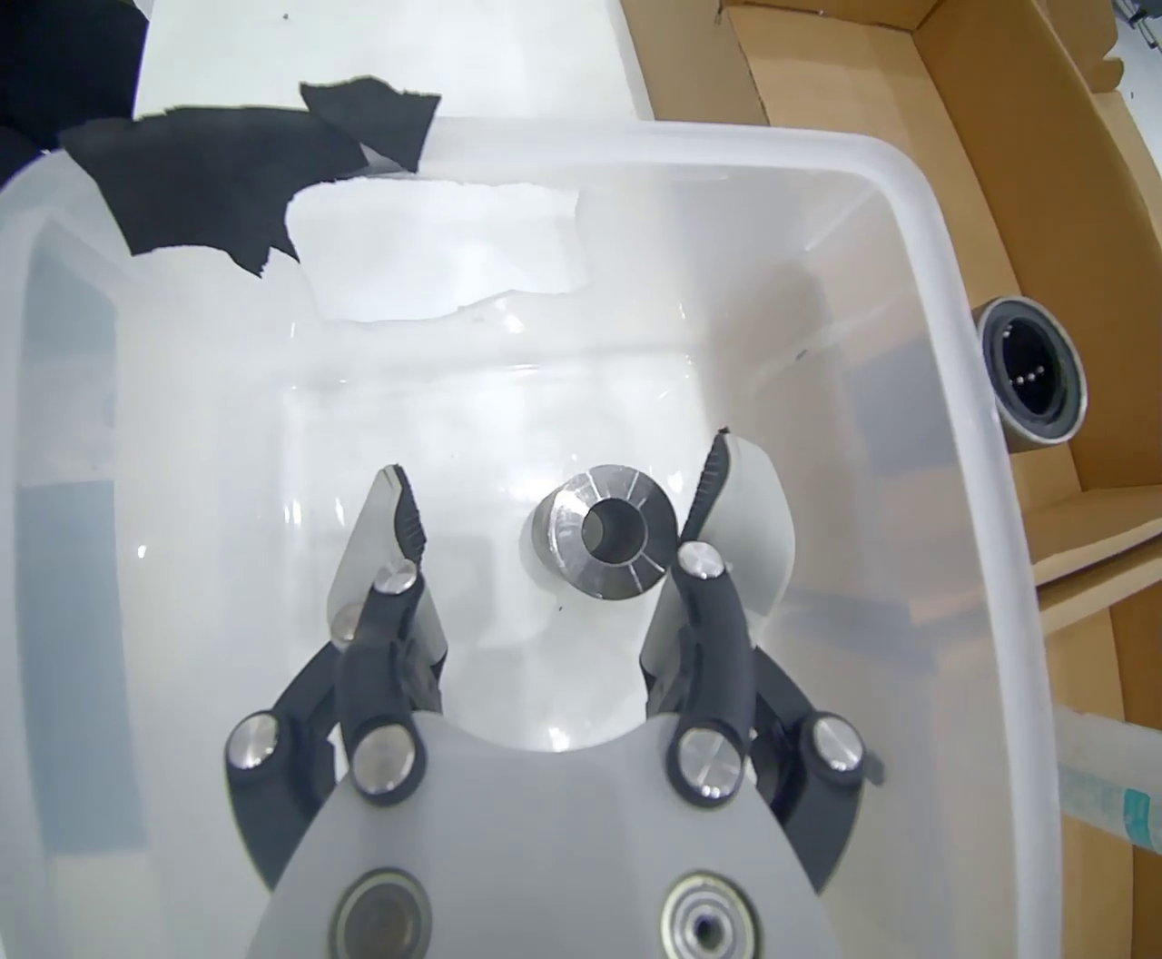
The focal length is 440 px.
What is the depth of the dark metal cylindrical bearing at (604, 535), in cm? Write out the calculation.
True size ≈ 3.7 cm
Edges: (563, 577), (657, 484)
Size in the image = √((657 - 563)² + (577 - 484)²) = 132 px
Distance = focal length · true size / size in the image = 440 · 3.7 / 132 = 12.3 cm
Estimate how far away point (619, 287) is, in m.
0.139
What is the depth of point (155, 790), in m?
0.135
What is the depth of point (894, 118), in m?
0.230
